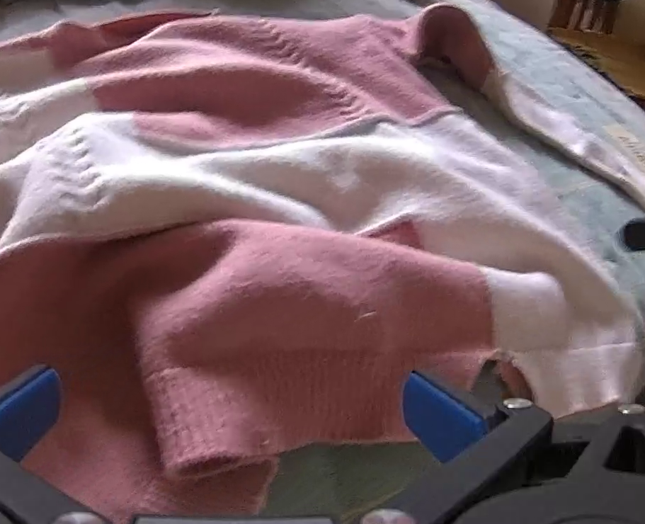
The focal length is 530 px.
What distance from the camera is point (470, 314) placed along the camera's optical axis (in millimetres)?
257

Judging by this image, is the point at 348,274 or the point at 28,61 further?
the point at 28,61

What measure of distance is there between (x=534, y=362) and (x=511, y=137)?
0.861 feet

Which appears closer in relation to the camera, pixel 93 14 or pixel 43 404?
pixel 43 404

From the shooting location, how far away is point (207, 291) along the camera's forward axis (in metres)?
0.207

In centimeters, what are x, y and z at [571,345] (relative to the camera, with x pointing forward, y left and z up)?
(28.6, -14.9, -4.9)

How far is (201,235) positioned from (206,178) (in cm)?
3.5

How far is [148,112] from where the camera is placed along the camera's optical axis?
333 mm

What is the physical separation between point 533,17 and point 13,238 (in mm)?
2024

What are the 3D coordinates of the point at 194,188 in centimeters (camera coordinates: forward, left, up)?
(22.8, 5.7, 3.3)

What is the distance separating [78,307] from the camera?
20.0 cm

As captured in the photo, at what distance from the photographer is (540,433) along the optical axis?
0.081 meters

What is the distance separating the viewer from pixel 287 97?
38.0 cm

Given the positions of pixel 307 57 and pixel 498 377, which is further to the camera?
pixel 307 57

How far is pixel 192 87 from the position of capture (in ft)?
1.159

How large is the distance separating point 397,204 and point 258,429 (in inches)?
6.74

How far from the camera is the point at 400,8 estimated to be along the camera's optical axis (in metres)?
0.681

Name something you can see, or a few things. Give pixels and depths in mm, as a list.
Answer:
- pink ribbed hem [239, 428]: 188 mm
